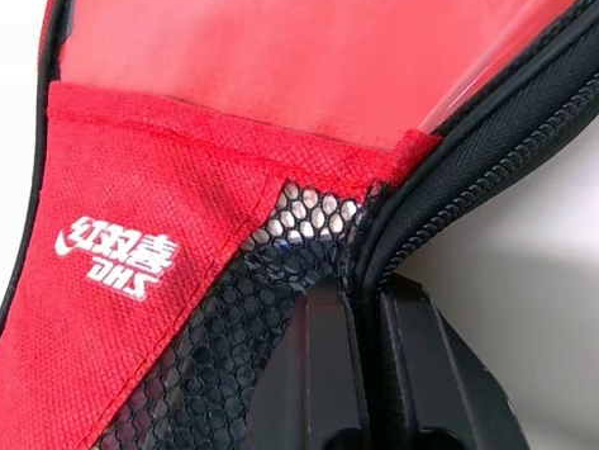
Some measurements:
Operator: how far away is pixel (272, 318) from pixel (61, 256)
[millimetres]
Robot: 60 mm
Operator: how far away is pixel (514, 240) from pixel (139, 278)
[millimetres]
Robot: 80 mm
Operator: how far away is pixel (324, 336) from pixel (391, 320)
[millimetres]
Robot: 11 mm
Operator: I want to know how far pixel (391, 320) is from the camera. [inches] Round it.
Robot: 3 in
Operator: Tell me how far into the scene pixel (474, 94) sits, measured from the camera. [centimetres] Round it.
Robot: 8 cm
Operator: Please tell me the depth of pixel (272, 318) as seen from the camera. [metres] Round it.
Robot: 0.10 m
